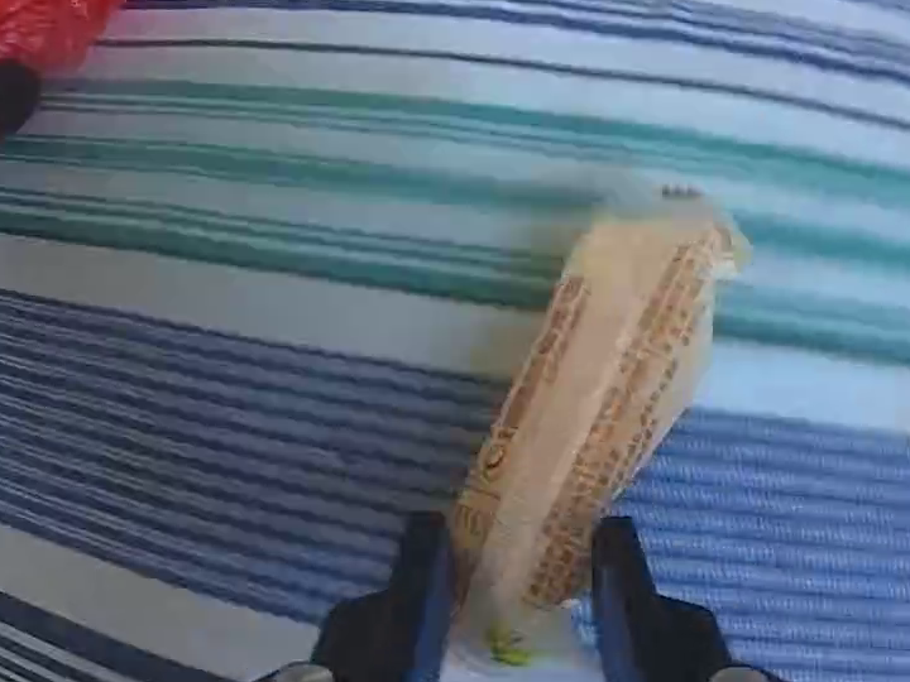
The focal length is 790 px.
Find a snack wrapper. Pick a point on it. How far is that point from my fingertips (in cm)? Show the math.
Where the fingertips would meet: pixel (525, 547), depth ~ 12.9 cm
Snack wrapper: pixel (608, 393), depth ~ 13.3 cm
Ahead = object depth - fingertip depth = 13.3 - 12.9 = 0.4 cm
Right of the fingertips ~ 1.4 cm
Down from the fingertips ~ -2.6 cm
Straight-line distance = sqrt(ahead**2 + right**2 + down**2) = sqrt(0.4**2 + 1.4**2 + (-2.6)**2) = 3.0 cm
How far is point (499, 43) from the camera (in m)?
0.19
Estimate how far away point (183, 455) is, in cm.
15.7
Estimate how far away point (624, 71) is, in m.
0.18
